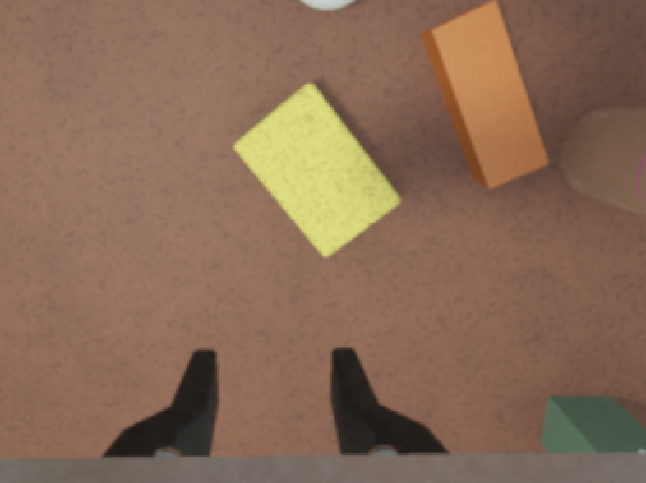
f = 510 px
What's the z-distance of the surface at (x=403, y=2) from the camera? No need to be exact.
36 cm, roughly.
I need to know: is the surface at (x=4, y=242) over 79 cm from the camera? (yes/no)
No.
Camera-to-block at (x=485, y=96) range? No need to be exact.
It's roughly 36 cm from the lens.
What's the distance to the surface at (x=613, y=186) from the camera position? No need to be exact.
Close to 35 cm.
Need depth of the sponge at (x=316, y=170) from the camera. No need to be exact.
36 cm or so.
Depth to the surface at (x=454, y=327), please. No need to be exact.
It's about 44 cm away.
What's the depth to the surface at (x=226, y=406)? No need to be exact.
Looks like 45 cm.
